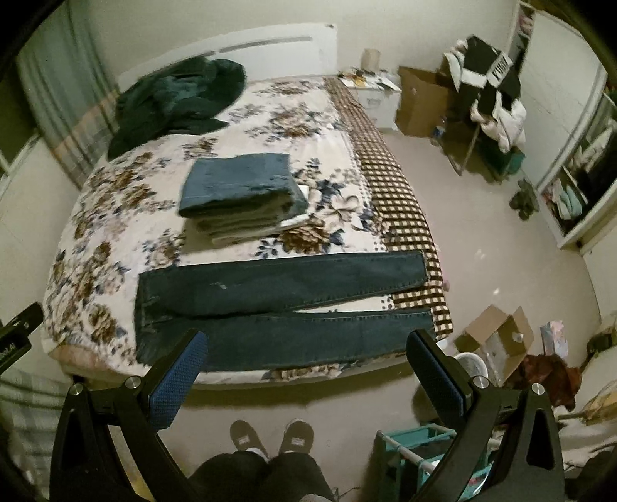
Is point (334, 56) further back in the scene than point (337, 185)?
Yes
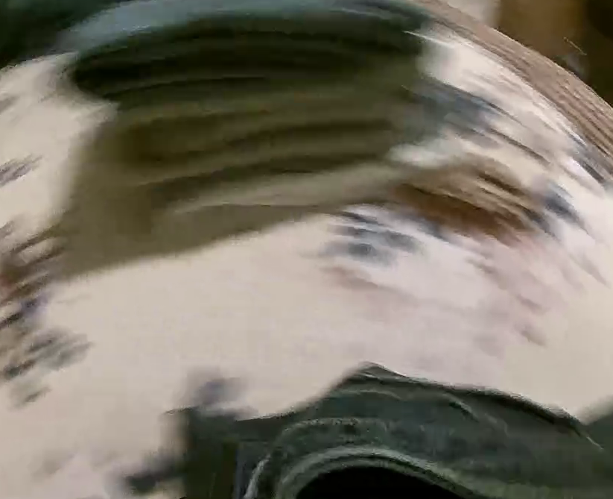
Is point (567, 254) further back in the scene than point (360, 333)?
Yes
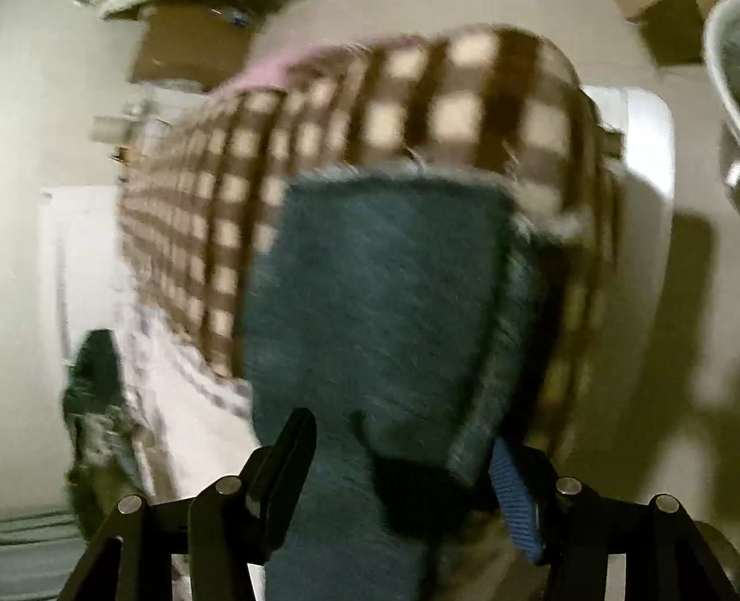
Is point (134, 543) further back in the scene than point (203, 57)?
No
